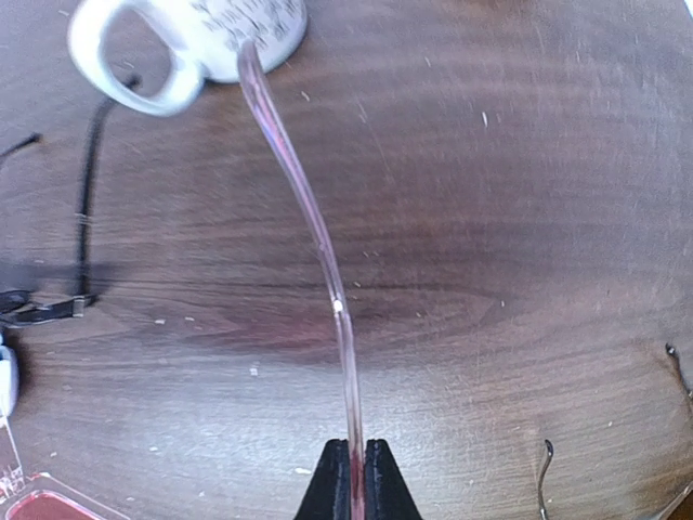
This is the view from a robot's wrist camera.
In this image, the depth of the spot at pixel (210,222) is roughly 20.5 centimeters.
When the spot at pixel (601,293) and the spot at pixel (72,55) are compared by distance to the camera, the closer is the spot at pixel (601,293).
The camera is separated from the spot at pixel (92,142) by 21.3 centimeters.
